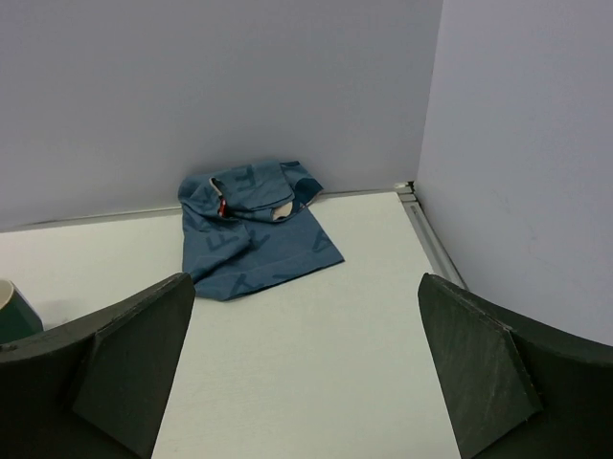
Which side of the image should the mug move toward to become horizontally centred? right
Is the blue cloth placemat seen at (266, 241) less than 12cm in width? No.
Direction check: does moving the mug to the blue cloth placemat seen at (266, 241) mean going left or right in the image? right
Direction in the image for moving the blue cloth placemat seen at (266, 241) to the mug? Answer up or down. down
